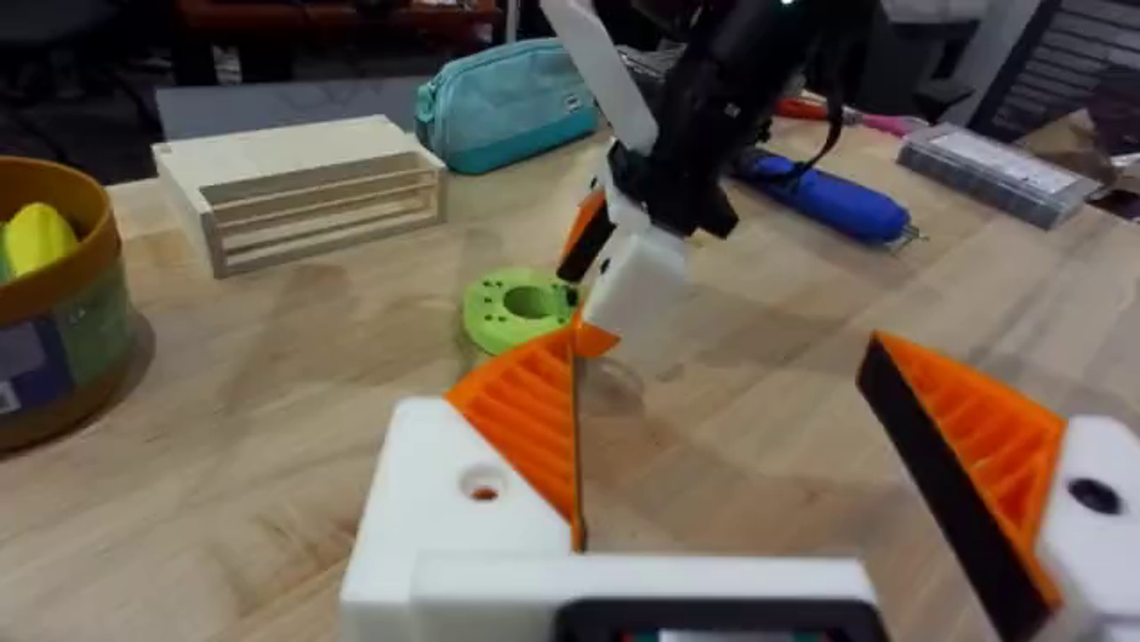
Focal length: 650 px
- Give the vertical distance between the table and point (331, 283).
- 0.0 centimetres
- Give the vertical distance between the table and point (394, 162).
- 4.7 centimetres
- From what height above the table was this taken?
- 28.3 centimetres
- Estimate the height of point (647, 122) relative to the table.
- 16.3 centimetres
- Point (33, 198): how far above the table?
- 7.8 centimetres
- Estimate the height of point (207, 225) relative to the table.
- 4.0 centimetres
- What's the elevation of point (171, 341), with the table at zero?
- 0.0 centimetres
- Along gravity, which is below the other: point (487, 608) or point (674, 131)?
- point (674, 131)
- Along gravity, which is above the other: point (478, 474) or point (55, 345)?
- point (478, 474)
